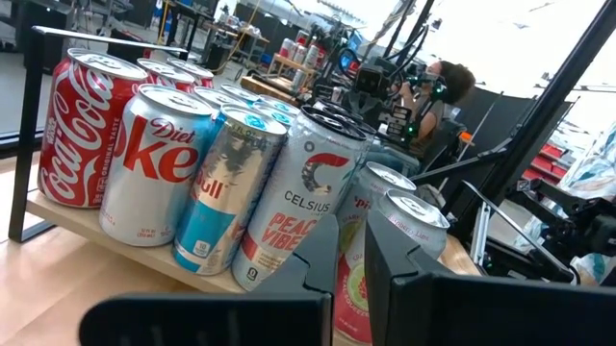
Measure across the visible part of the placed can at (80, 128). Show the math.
True size ≈ 12.8 cm
Endpoints: (54, 200), (107, 55)
Size in pixels = sqrt((107 - 54)^2 + (200 - 55)^2) = 154 px
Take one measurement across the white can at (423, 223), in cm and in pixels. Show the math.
True size ≈ 6.0 cm
Endpoints: (387, 192), (446, 243)
Size in pixels = sqrt((446 - 387)^2 + (243 - 192)^2) = 78 px
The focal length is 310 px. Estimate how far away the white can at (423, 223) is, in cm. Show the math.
Depth = focal length * true size / size in pixels = 310 * 6.0 / 78 = 23.8 cm
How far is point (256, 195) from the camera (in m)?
0.24
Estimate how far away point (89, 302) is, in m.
0.24
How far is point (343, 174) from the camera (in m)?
0.23
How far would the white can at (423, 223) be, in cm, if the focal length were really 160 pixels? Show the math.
Depth = focal length * true size / size in pixels = 160 * 6.0 / 78 = 12.3 cm
